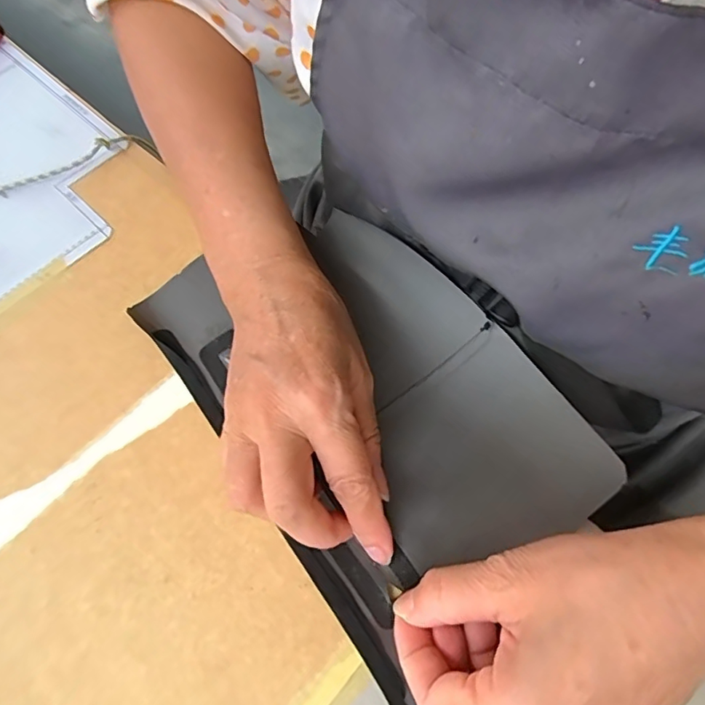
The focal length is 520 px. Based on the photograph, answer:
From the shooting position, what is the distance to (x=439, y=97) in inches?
7.78

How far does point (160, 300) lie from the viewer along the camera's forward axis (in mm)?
314

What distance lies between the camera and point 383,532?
0.254 m

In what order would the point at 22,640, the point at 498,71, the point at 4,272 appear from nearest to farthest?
1. the point at 498,71
2. the point at 22,640
3. the point at 4,272

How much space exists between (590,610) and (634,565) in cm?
2.2

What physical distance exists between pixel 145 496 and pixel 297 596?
3.72 inches

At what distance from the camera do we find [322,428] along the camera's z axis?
0.772 feet

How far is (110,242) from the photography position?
33.1cm

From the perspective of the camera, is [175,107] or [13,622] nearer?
[13,622]

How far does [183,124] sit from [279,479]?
0.664 feet

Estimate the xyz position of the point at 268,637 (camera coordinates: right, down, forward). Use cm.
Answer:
(-4.0, 13.5, 25.0)

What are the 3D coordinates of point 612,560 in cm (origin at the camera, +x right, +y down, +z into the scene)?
(9.3, 7.4, 19.2)

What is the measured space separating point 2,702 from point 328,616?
15.1 cm

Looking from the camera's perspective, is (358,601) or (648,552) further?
(358,601)

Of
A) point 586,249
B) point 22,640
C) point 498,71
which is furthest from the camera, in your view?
point 22,640

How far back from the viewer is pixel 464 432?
0.962 ft

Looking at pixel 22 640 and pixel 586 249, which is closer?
pixel 586 249

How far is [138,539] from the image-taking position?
0.265 metres

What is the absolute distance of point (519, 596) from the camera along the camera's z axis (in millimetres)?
204

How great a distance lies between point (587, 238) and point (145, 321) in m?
0.239

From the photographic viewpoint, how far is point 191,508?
10.68 inches

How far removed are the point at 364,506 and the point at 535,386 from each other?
0.120 meters

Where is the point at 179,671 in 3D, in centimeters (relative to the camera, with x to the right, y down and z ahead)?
(-8.0, 14.7, 24.2)
